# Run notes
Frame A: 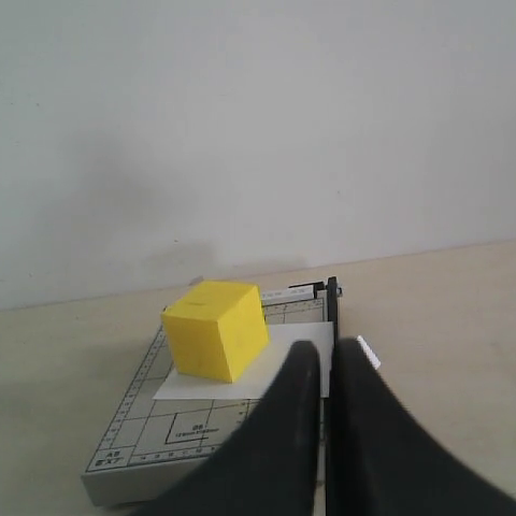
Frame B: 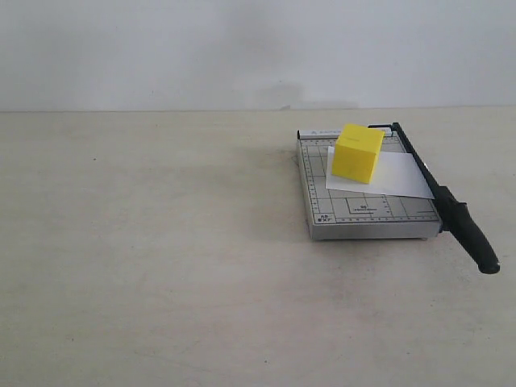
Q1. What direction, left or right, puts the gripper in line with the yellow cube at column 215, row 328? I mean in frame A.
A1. left

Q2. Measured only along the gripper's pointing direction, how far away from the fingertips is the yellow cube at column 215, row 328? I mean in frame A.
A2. 272 mm

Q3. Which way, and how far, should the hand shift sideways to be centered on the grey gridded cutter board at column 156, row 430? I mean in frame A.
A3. 127 mm to the left

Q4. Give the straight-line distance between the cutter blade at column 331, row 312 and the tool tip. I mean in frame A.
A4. 406 mm

